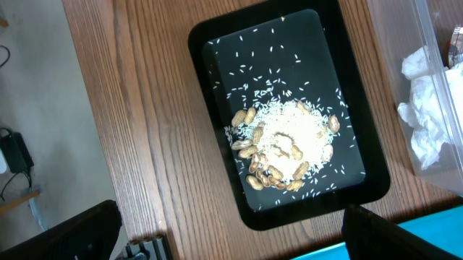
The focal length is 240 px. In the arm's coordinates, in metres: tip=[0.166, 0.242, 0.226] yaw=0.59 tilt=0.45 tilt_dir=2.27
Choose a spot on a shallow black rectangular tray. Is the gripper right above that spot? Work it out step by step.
Shallow black rectangular tray: at (291, 211)
Going straight down, the gripper lands at: (239, 153)
Error right in the picture ≈ 0.073 m
Error up in the picture ≈ -0.079 m
Picture right, in the arm's axes = (cos(yaw), sin(yaw)) = (cos(0.59), sin(0.59)) = (0.831, 0.556)
Picture up, in the arm's axes = (-sin(yaw), cos(yaw)) = (-0.556, 0.831)
Move = error right × picture right + error up × picture up = 0.073 × (0.831, 0.556) + (-0.079) × (-0.556, 0.831) = (0.105, -0.025) m
Target = tip + move = (0.166, 0.242) + (0.105, -0.025) = (0.271, 0.217) m
Distance to move = √(0.105² + (-0.025)²) = 0.108 m
Lined up (within 0.02 m)? 0.108 ≥ 0.02, so no
